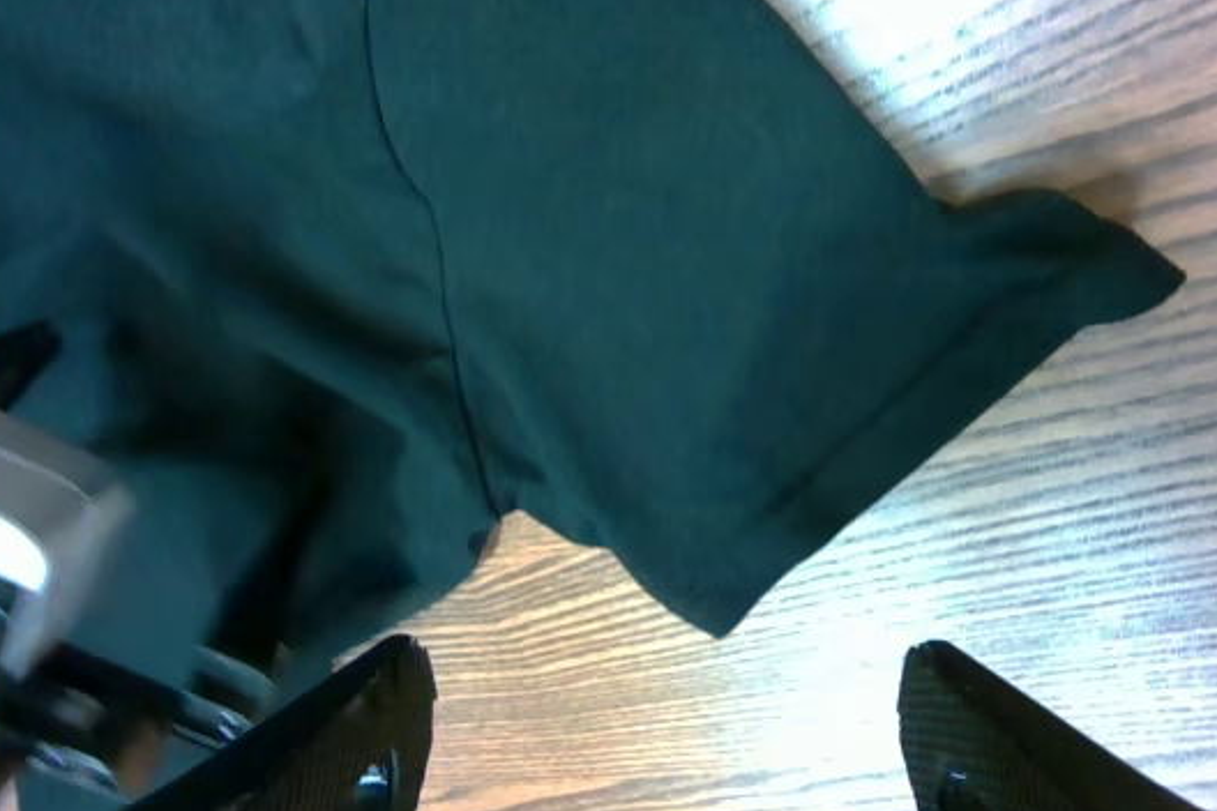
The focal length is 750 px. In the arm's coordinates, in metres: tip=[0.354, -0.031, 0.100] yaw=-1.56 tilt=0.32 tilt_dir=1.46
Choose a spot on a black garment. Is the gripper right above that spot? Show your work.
Black garment: pixel (489, 249)
Going straight down, the gripper lands at: (796, 391)
Offset right in the image: about -0.084 m
Offset up in the image: about 0.031 m
Image right, in the arm's axes = (cos(yaw), sin(yaw)) = (cos(-1.56), sin(-1.56)) = (0.011, -1.000)
Image up, in the arm's axes = (-sin(yaw), cos(yaw)) = (1.000, 0.011)
Move = offset right * image right + offset up * image up = -0.084 * (0.011, -1.000) + 0.031 * (1.000, 0.011) = (0.030, 0.084) m
Target = tip + move = (0.354, -0.031) + (0.030, 0.084) = (0.384, 0.053) m
Distance to move = sqrt(0.030^2 + 0.084^2) = 0.089 m
Lined up (within 0.02 m)? 0.089 >= 0.02, so no
